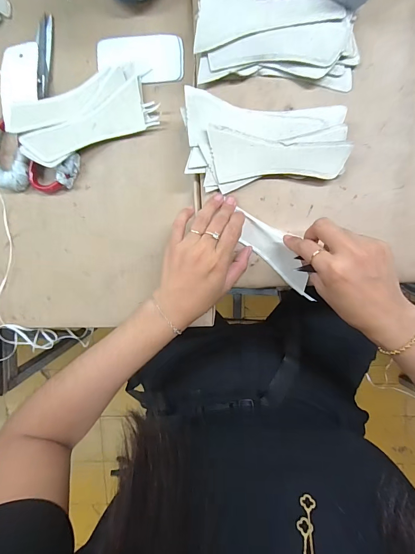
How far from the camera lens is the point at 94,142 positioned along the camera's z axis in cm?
39.2

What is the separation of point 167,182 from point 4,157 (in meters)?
0.218

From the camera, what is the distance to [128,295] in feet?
1.408

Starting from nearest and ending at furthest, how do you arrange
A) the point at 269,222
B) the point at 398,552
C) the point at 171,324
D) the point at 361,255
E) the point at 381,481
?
the point at 398,552 → the point at 381,481 → the point at 361,255 → the point at 171,324 → the point at 269,222

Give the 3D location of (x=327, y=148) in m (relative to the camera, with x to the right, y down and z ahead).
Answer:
(0.132, -0.140, 0.336)

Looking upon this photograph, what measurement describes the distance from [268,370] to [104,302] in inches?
9.44

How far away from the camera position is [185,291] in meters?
0.328

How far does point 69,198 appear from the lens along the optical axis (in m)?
0.414

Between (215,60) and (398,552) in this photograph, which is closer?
(398,552)

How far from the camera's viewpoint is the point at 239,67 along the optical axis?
1.116 ft

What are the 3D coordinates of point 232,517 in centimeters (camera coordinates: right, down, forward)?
(1.6, 15.5, 19.8)

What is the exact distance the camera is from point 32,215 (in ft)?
1.371

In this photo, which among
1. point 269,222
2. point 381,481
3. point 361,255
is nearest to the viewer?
point 381,481

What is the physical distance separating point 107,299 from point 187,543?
1.004ft

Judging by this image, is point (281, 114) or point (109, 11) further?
point (109, 11)

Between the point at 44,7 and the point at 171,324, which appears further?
the point at 44,7

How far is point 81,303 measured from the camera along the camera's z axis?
16.81 inches

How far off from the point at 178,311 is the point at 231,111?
228 millimetres

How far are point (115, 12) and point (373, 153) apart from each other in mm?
360

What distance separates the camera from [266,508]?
0.203m

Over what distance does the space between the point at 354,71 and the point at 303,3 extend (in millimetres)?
89

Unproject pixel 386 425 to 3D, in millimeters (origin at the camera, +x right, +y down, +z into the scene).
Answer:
(722, 598, 1243)

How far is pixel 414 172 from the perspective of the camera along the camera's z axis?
1.158ft
